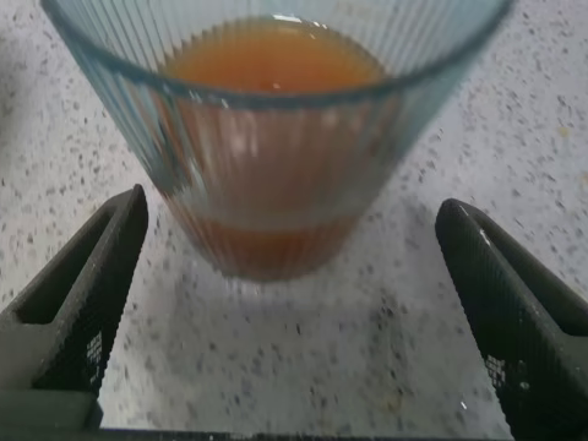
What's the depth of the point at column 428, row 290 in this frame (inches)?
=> Roughly 6.1 in.
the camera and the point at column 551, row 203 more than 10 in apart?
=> no
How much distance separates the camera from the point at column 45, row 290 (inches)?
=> The depth is 3.4 in.
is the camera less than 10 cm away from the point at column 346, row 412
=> no
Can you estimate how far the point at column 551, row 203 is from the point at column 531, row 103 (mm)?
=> 56 mm
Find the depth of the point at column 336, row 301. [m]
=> The depth is 0.151 m.
